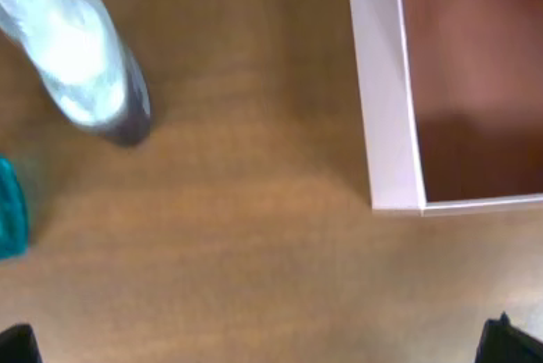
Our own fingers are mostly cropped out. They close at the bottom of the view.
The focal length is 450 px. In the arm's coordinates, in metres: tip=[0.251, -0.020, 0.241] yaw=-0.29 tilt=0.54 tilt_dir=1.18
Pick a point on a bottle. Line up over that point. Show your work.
Bottle: pixel (46, 10)
Spot straight below the gripper: (240, 256)
Error right in the image ≈ -0.082 m
Error up in the image ≈ 0.110 m
Image right, in the arm's axes = (cos(yaw), sin(yaw)) = (cos(-0.29), sin(-0.29)) = (0.958, -0.286)
Image up, in the arm's axes = (-sin(yaw), cos(yaw)) = (0.286, 0.958)
Move = error right * image right + error up * image up = -0.082 * (0.958, -0.286) + 0.110 * (0.286, 0.958) = (-0.047, 0.129) m
Goal = tip + move = (0.251, -0.020) + (-0.047, 0.129) = (0.204, 0.109) m
Distance to move = sqrt((-0.047)^2 + 0.129^2) = 0.137 m
Already lined up (within 0.02 m)? 0.137 >= 0.02, so no
